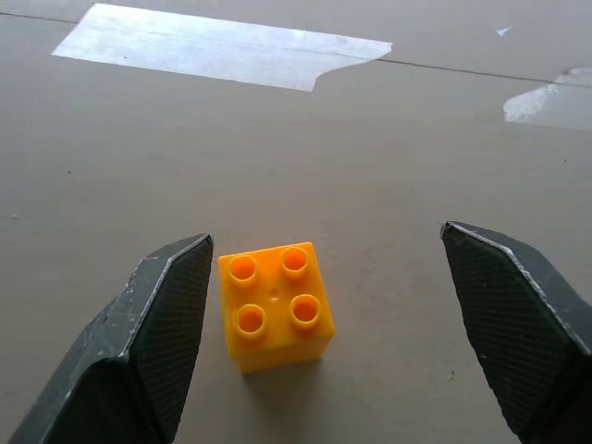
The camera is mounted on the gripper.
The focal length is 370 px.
**Estimate the camera's range to the yellow cube at (275, 305). (in cm) Just the number.**
11.4

**Tell me the distance from the viewpoint to point (171, 384). (in cm) Just the number.**
6.9

**Depth of point (440, 75) from the viewer? (in cm) Just the number.**
24.1

**Which is closest to the camera between point (476, 337) and point (428, 421)?**
point (476, 337)

**How much more distant from the viewpoint is point (297, 400) than point (169, 267)? (in cm) Just the number.**
5.6

**What is the depth value of point (203, 298)? (in cm) Just the number.**
10.2

